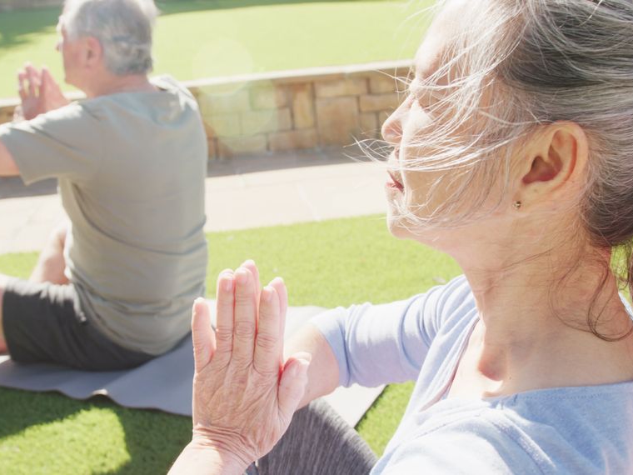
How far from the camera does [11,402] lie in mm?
3145

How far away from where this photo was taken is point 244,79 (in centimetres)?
707

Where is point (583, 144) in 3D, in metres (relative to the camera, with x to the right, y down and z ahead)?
(0.39, -0.14, 1.15)

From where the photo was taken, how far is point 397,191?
1.37 metres

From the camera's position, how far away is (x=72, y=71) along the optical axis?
129 inches

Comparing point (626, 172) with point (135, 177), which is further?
point (135, 177)

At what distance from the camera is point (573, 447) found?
3.51 ft

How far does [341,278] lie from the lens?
4.20 m

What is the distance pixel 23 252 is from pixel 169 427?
252cm

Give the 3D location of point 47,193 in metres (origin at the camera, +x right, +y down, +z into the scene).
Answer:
(-2.17, -0.35, 6.32)

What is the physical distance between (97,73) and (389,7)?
13509 mm

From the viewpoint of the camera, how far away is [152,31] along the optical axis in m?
3.37

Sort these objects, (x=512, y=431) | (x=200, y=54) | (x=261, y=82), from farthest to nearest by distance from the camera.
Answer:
(x=200, y=54)
(x=261, y=82)
(x=512, y=431)

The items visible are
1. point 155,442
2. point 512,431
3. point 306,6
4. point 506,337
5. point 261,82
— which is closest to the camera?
point 512,431

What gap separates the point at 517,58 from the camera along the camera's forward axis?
115 centimetres

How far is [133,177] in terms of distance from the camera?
10.2 feet

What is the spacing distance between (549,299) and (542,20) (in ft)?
1.49

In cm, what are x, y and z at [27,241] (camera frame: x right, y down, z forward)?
(-193, 2, 520)

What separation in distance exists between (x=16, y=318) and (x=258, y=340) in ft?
7.76

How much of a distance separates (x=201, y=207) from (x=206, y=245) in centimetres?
18

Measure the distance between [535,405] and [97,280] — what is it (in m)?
2.46

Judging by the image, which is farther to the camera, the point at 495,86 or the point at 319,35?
the point at 319,35

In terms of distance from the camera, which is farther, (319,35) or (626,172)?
(319,35)
